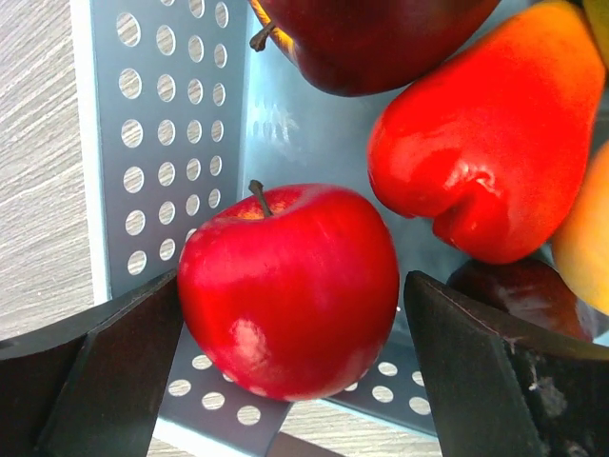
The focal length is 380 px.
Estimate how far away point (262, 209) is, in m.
0.119
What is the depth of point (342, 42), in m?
0.095
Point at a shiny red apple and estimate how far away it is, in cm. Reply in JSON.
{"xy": [295, 257], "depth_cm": 10.4}
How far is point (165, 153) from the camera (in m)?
0.133
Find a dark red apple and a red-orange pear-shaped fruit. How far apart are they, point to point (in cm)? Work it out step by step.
Dark red apple: at (371, 38), depth ~ 9.4 cm
Red-orange pear-shaped fruit: at (485, 133), depth ~ 9.9 cm
Offset across the image ~ 3.9 cm
Depth offset = 9.9 - 9.4 = 0.5 cm
Distance = sqrt(offset across the image**2 + depth offset**2) = sqrt(3.9**2 + 0.5**2) = 3.9 cm
